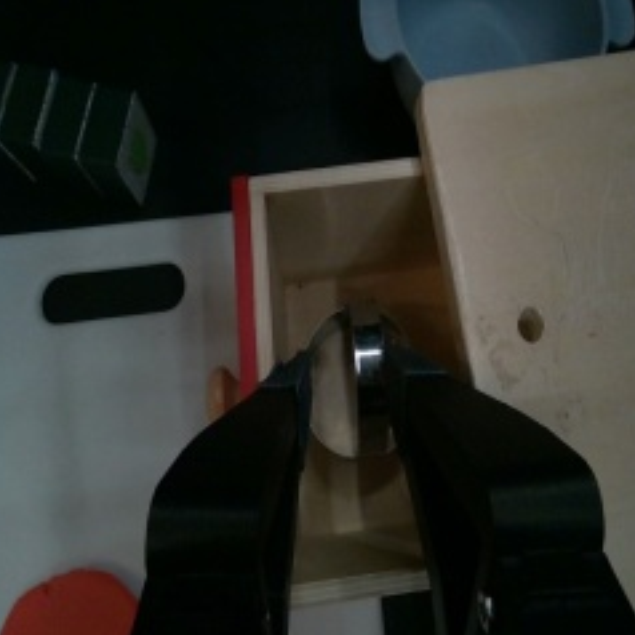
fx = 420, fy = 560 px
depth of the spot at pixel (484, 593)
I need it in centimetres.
That's 7.4 cm.

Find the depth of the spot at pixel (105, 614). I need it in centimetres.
Looks like 21.2 cm.

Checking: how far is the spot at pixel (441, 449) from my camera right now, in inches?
Estimated at 3.6 in.

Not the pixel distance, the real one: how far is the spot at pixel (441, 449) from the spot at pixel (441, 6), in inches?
Just about 11.5 in.

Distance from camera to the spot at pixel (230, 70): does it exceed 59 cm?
No.

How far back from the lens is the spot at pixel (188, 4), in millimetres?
Estimated at 301 mm.

